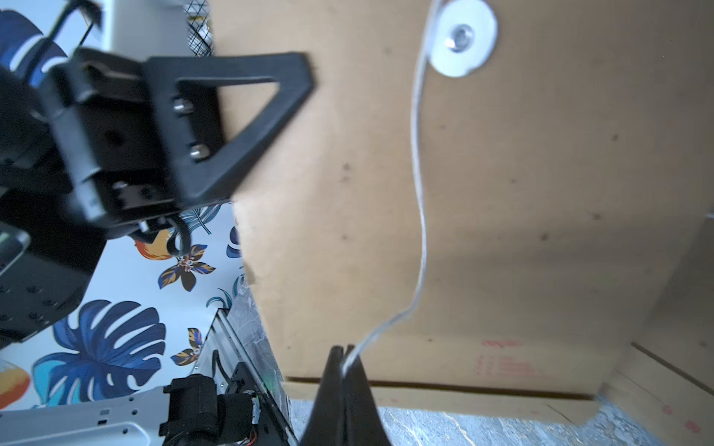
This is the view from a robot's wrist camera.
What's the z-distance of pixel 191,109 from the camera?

117 millimetres.

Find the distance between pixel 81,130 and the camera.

101 millimetres.

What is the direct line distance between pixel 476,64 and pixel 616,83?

47 millimetres.

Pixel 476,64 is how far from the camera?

92 millimetres.

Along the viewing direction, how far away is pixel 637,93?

87 millimetres.

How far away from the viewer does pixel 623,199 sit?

97 millimetres.

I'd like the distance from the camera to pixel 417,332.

152 millimetres.

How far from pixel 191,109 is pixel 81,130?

41 millimetres.

